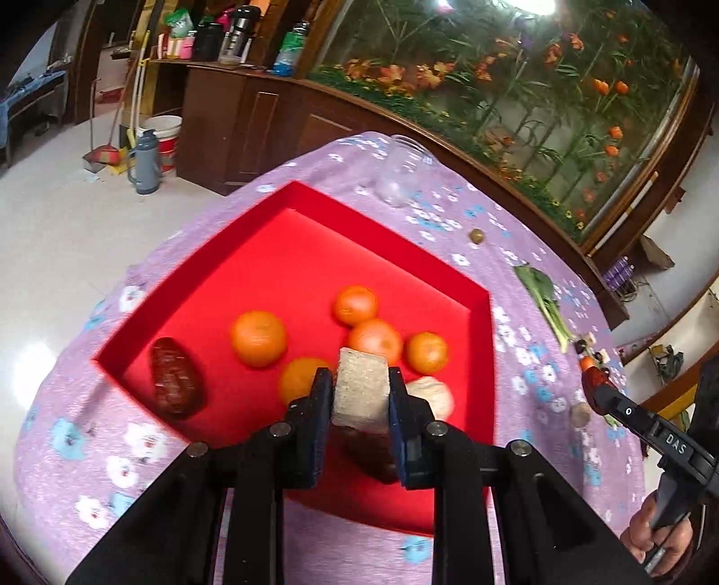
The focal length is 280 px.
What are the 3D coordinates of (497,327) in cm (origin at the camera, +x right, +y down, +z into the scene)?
(16.5, 2.9, 29.8)

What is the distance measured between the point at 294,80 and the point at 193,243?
1.31m

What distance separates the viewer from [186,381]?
4.54 inches

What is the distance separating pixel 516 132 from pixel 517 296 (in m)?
1.18

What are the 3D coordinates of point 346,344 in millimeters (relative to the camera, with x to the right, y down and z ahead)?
(-9, 30, 199)

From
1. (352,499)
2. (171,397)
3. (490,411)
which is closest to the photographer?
(171,397)

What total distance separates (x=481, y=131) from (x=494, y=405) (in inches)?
53.69

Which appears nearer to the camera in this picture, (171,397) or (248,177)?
(171,397)

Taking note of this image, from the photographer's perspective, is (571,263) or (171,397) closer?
(171,397)

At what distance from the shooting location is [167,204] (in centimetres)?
117.7

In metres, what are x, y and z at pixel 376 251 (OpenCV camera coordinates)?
(0.018, -0.052, 0.276)

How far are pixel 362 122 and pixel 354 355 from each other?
1317mm

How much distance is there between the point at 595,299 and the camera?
25.18 inches

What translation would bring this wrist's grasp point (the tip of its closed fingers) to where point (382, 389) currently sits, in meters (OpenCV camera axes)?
(0.010, 0.000, -0.025)

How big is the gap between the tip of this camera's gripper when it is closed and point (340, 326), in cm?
7.9

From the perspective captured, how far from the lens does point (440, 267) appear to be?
0.880ft

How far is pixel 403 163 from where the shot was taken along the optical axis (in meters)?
0.32

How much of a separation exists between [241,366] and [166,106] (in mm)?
2101

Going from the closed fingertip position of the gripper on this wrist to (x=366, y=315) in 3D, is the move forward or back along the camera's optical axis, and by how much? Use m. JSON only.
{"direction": "forward", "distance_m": 0.062}

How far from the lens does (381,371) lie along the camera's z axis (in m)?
0.11

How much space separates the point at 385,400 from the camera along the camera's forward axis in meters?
0.10

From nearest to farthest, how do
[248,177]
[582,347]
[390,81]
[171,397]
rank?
[171,397] → [582,347] → [390,81] → [248,177]

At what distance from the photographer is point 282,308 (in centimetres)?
19.5

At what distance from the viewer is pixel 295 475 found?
62mm

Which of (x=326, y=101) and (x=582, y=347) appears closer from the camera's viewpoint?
(x=582, y=347)

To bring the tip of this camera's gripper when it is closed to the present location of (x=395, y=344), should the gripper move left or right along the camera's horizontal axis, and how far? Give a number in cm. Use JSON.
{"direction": "right", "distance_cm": 2.5}

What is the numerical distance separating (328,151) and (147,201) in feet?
4.55
